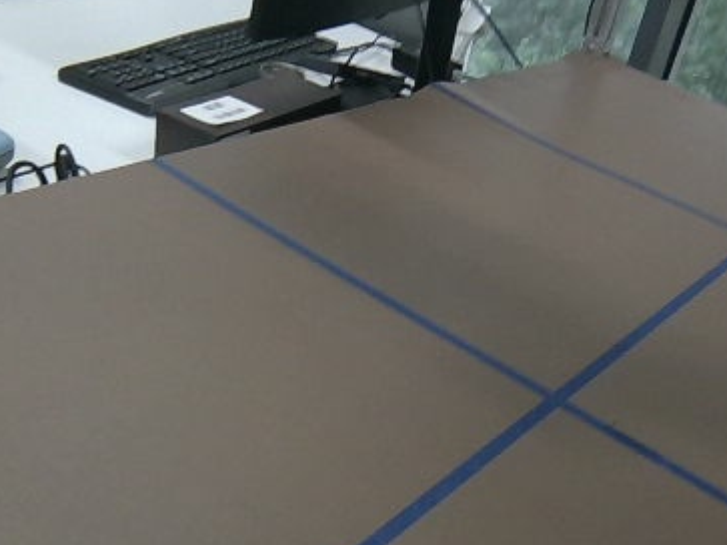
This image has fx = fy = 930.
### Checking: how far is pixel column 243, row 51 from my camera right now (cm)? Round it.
~105 cm.

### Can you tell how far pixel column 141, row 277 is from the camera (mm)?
~562 mm.

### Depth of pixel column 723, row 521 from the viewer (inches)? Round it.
~19 in.

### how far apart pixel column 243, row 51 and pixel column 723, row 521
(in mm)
~756 mm.

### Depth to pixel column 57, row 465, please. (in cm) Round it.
~44 cm.

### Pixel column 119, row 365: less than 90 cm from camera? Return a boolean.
True

